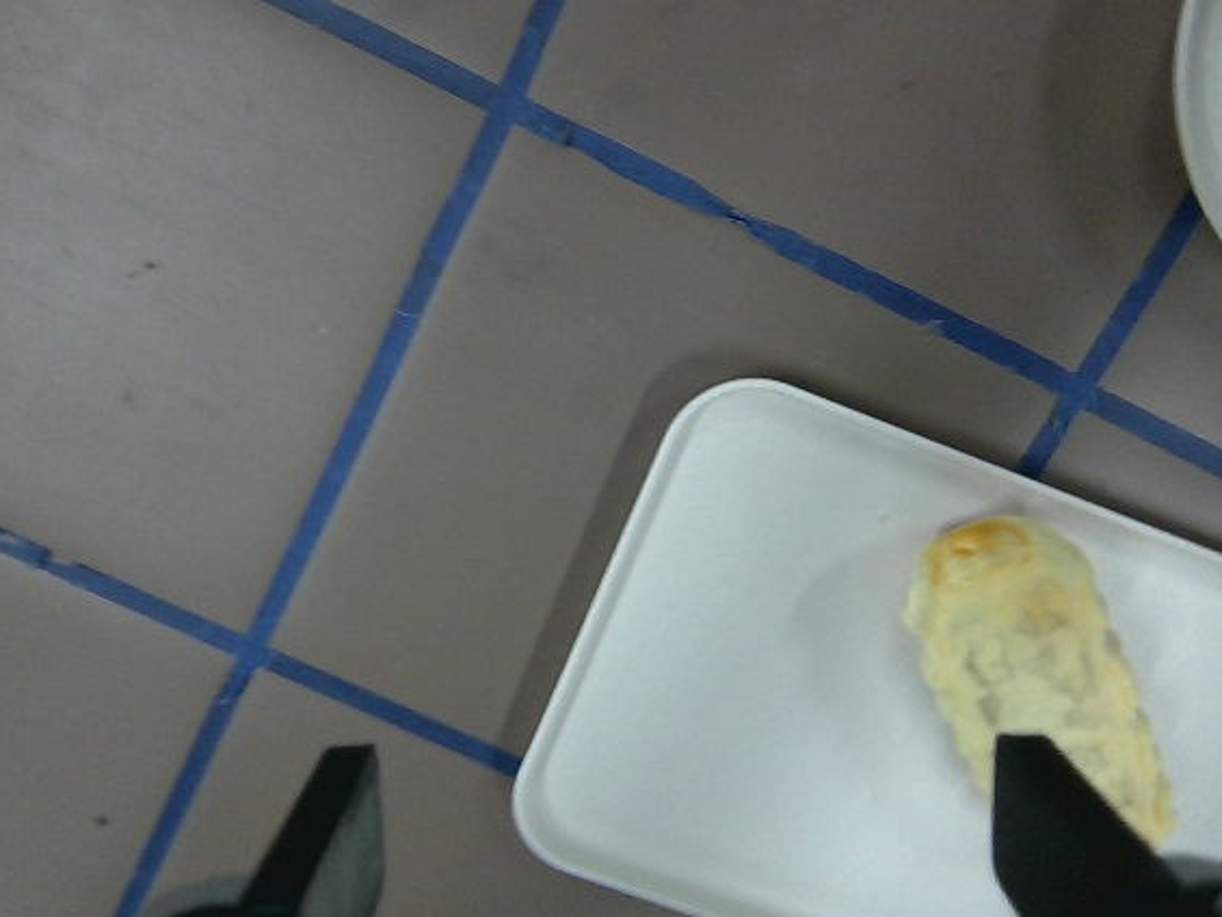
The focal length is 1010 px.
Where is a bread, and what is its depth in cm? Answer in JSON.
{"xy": [1006, 613], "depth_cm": 35.2}
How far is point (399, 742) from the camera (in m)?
0.413
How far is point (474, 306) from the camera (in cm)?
37.0
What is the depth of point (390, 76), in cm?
35.1
